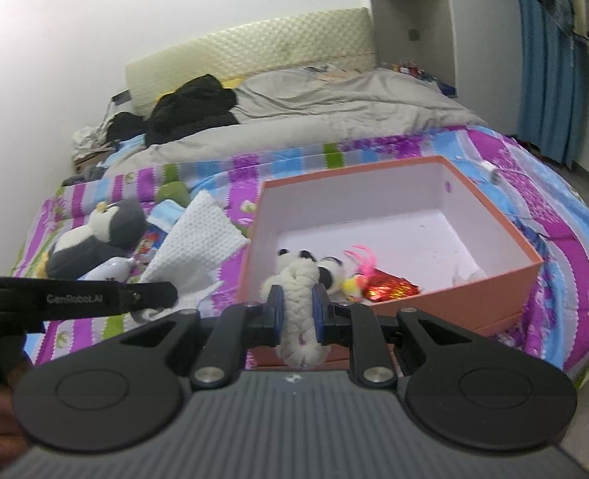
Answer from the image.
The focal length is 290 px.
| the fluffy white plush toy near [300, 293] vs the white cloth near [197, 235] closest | The fluffy white plush toy. |
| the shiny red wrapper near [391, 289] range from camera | 38 centimeters. |
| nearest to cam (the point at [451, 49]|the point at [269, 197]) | The point at [269, 197]. |
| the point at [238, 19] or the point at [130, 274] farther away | The point at [238, 19]. |
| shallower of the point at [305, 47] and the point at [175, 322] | The point at [175, 322]. |
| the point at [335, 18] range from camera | 153 centimeters. |
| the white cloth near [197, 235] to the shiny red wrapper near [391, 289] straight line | 28 centimeters. |
